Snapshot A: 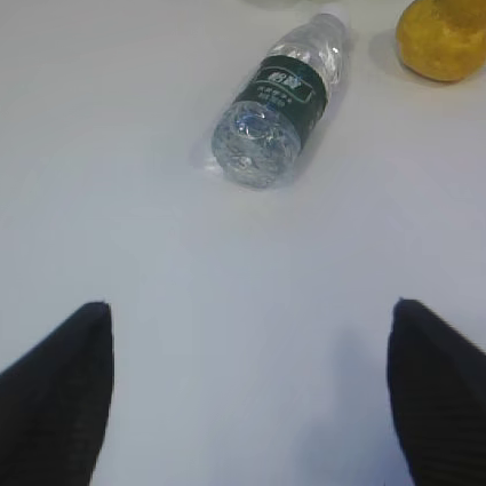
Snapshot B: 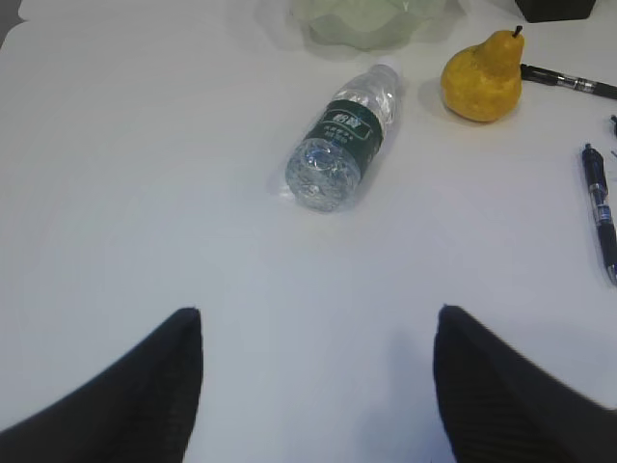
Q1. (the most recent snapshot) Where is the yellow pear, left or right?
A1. right

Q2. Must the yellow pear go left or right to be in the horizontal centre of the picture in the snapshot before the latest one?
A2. left

